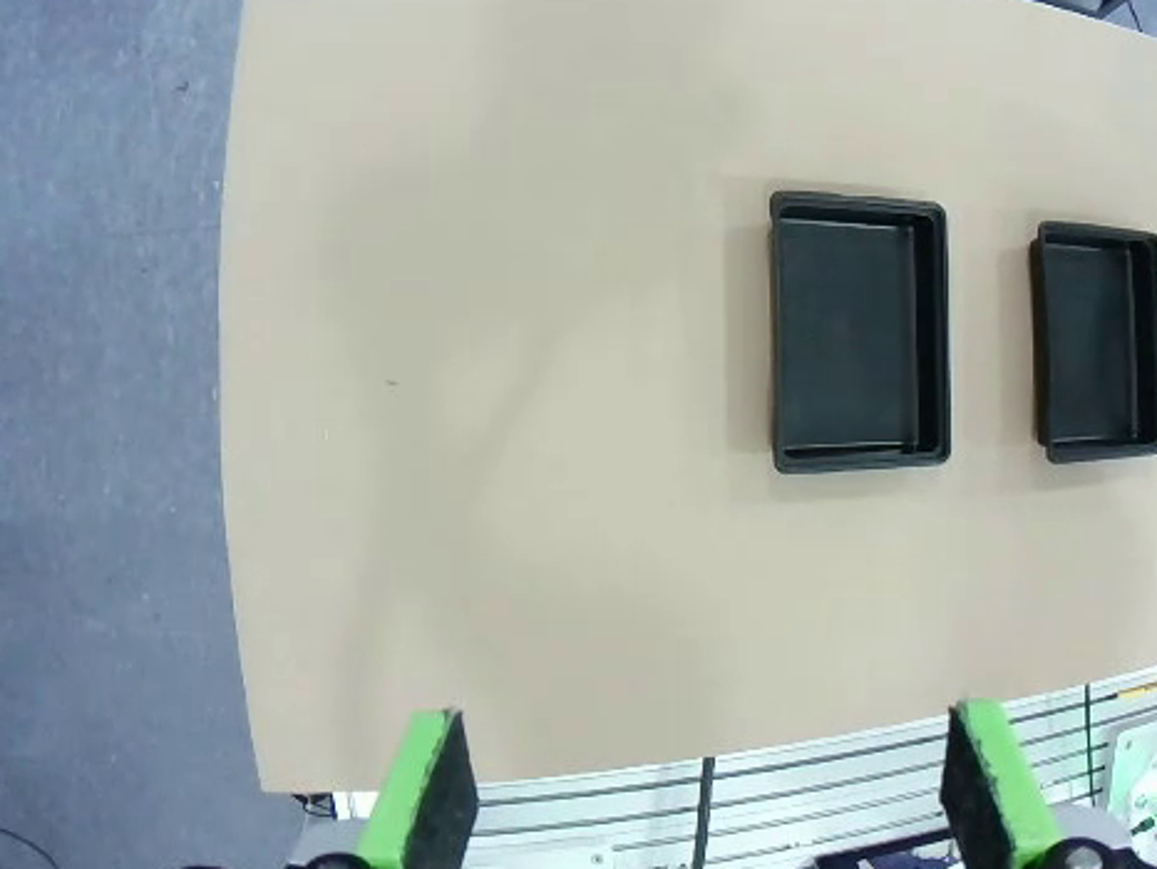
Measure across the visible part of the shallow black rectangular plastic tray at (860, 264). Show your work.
True size ≈ 12.9 cm
Edges: (774, 332), (948, 331)
Apparent size = √((948 - 774)² + (332 - 331)²) = 174 px
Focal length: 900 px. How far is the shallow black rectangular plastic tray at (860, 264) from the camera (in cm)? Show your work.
Depth = focal length · true size / apparent size = 900 · 12.9 / 174 = 66.7 cm
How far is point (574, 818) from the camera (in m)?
0.739
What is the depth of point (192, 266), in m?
1.252
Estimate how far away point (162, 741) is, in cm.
129.1
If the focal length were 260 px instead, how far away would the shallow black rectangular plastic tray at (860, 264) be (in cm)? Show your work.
Depth = focal length · true size / apparent size = 260 · 12.9 / 174 = 19.3 cm
